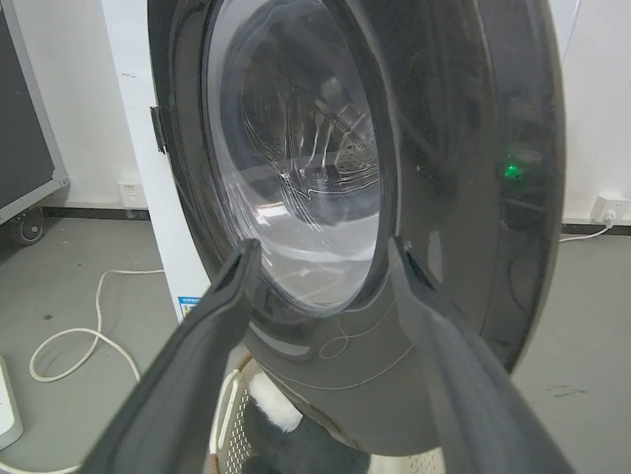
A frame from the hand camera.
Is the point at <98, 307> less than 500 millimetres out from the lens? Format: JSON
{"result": false}
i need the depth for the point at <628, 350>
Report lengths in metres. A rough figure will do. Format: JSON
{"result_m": 0.69}
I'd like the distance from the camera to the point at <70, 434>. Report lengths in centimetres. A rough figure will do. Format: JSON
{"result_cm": 56}
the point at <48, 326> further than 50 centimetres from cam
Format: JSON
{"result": true}
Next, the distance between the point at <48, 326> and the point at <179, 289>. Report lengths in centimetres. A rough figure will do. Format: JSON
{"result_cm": 41}
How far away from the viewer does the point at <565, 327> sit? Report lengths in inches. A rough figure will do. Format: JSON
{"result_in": 30}
